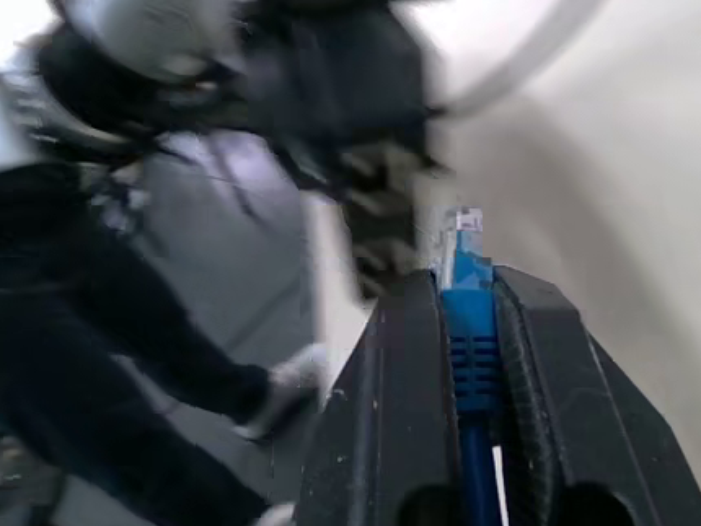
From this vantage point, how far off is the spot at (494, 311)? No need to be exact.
8 cm

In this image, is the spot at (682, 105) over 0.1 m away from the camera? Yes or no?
Yes

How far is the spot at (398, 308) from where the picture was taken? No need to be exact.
8 cm

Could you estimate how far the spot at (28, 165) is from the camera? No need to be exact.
30 cm

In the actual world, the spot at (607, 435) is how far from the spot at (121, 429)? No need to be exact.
94 cm

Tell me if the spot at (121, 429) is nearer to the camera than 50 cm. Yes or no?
No

